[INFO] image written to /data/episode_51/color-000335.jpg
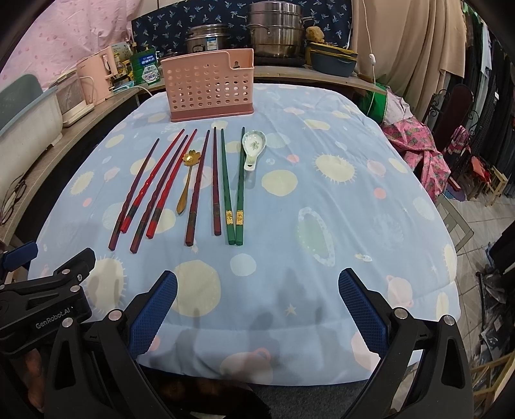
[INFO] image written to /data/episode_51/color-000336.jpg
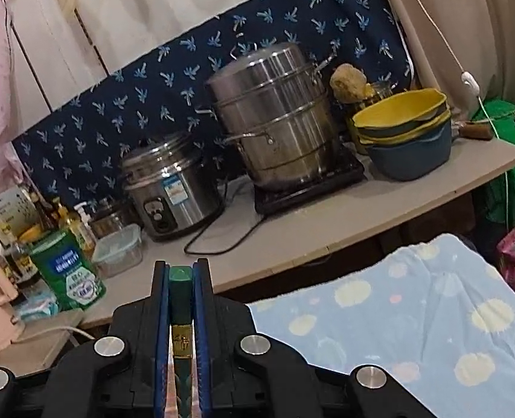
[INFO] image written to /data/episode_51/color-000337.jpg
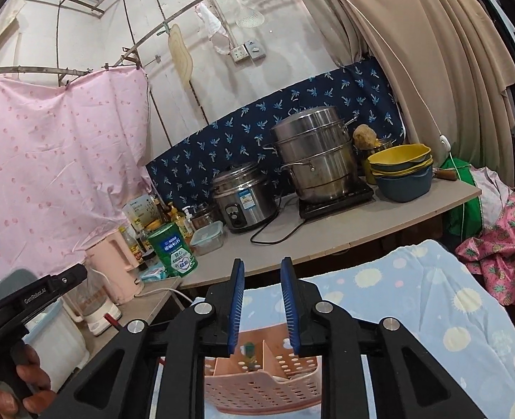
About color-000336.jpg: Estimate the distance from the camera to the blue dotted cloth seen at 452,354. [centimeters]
About 38.2 cm.
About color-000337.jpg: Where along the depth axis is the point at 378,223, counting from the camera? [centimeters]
About 57.2 cm.
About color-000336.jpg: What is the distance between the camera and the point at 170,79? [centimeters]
About 112.4 cm.
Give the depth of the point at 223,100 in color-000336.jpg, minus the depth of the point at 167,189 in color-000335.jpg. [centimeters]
61.3 cm.
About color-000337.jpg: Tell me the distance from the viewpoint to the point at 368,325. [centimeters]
About 6.7 cm.
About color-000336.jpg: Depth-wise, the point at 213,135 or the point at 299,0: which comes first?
The point at 299,0.
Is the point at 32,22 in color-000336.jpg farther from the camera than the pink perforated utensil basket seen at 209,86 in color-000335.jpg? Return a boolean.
True
